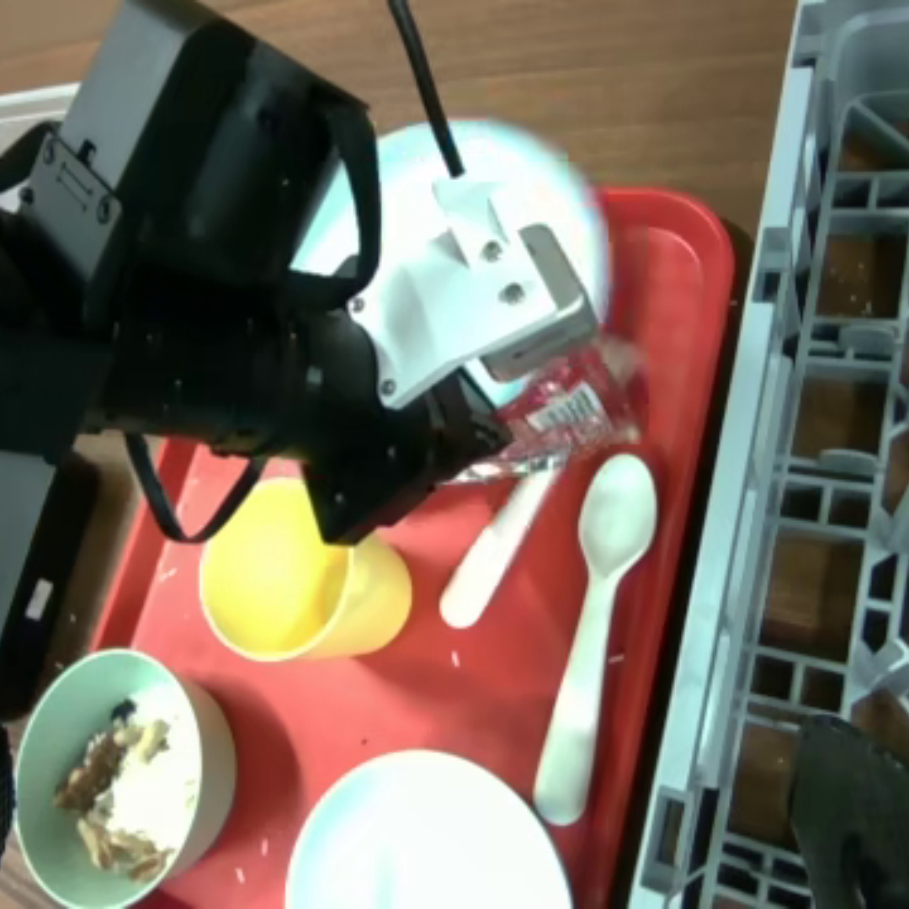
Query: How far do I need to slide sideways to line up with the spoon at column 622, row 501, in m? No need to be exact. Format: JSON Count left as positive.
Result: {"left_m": -0.10}
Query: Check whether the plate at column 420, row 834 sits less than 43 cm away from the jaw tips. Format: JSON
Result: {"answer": true}
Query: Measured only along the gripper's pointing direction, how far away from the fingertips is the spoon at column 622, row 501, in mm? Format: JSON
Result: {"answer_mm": 251}
